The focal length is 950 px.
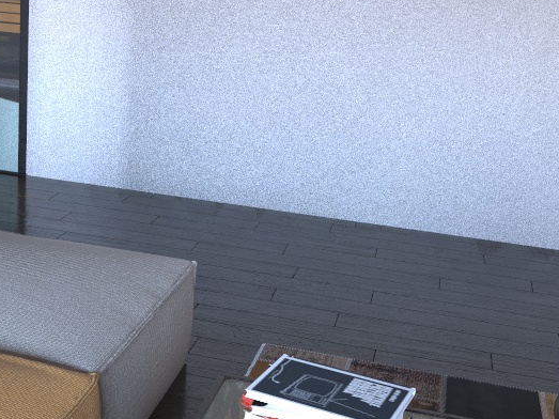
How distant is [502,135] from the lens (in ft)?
15.1

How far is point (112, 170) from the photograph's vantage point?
4.99 m

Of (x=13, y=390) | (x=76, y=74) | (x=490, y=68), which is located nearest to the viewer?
(x=13, y=390)

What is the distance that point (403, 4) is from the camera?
455 cm

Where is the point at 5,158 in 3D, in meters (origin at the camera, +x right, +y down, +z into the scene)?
(-1.50, -0.28, 5.11)

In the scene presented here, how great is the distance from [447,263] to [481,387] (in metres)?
1.31

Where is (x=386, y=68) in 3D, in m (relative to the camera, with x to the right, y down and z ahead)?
(0.50, -0.66, 4.63)

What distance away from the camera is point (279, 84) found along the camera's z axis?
4.73 m

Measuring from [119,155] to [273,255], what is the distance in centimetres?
125

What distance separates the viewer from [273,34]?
4.68m

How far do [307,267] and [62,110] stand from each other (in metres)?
1.74

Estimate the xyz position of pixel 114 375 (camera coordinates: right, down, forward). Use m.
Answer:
(-0.38, 0.39, 2.18)

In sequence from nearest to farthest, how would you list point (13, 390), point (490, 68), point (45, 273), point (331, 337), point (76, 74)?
point (13, 390), point (45, 273), point (331, 337), point (490, 68), point (76, 74)

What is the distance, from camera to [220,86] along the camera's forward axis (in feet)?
15.7

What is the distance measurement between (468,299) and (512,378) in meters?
0.73

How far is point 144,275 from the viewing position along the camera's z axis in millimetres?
2663

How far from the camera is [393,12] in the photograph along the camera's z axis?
180 inches

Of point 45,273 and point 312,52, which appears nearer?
point 45,273

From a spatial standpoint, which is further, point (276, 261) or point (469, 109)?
point (469, 109)

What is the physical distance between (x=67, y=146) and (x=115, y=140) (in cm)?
28

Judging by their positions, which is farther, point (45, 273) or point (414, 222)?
point (414, 222)

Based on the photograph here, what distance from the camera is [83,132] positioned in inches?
196

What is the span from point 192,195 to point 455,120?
4.45 feet
